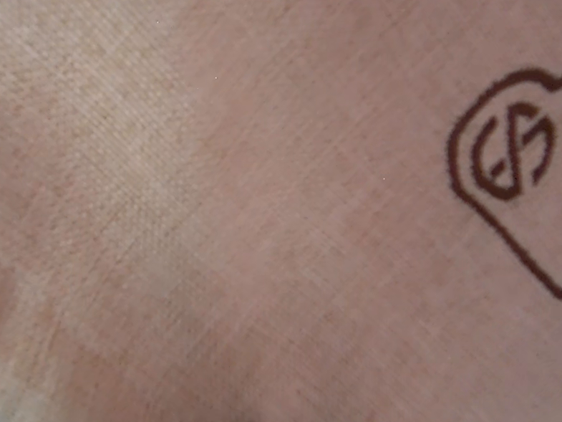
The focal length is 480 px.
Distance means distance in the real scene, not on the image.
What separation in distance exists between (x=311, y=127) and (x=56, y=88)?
0.144ft

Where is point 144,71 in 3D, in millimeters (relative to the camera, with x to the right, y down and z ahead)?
(-22, -21, 73)

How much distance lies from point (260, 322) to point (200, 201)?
25 millimetres

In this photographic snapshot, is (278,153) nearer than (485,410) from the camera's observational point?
Yes

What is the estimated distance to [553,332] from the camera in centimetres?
12.2

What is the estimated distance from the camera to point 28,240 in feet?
0.236

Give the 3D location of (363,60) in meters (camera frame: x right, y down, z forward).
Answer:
(0.013, -0.025, 0.089)

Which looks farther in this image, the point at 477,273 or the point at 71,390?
the point at 477,273

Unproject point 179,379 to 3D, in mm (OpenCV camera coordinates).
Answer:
(-19, 29, 88)

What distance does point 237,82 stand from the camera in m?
0.080

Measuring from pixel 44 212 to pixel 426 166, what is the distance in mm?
70

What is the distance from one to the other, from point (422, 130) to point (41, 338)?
7.7 centimetres

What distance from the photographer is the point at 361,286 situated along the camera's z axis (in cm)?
9.9

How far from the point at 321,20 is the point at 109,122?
3.9cm

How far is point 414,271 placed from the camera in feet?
0.339

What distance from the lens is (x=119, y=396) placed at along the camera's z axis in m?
0.084

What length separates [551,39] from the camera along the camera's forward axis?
10.4 centimetres

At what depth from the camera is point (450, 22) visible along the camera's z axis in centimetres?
9.4

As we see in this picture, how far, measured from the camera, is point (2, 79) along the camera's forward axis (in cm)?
6.5

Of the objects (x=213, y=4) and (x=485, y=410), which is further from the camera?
(x=485, y=410)

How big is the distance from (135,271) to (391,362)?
0.055 metres
